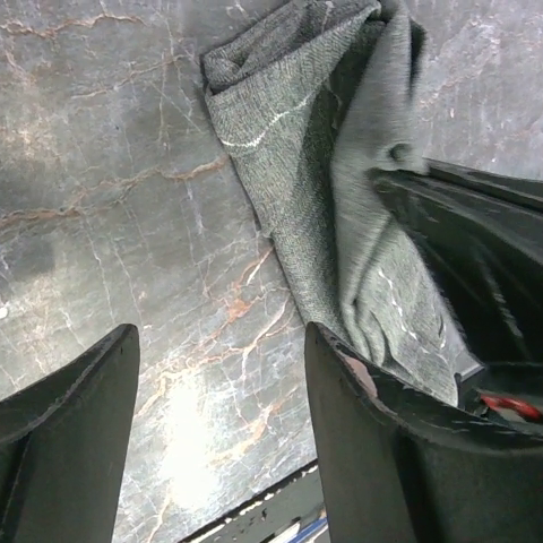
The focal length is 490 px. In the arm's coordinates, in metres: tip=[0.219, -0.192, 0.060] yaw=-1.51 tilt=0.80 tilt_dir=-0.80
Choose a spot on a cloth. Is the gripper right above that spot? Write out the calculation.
Cloth: pixel (312, 78)
Going straight down, the gripper lands at: (133, 279)
Offset right in the image ~ 0.063 m
Offset up in the image ~ 0.071 m
Image right, in the arm's axes = (cos(yaw), sin(yaw)) = (cos(-1.51), sin(-1.51)) = (0.061, -0.998)
Image up, in the arm's axes = (-sin(yaw), cos(yaw)) = (0.998, 0.061)
Move = offset right * image right + offset up * image up = 0.063 * (0.061, -0.998) + 0.071 * (0.998, 0.061) = (0.075, -0.059) m
New position = tip + move = (0.219, -0.192) + (0.075, -0.059) = (0.294, -0.251) m
Length of the move = sqrt(0.075**2 + (-0.059)**2) = 0.095 m
Lined up (within 0.02 m)? 0.095 >= 0.02, so no
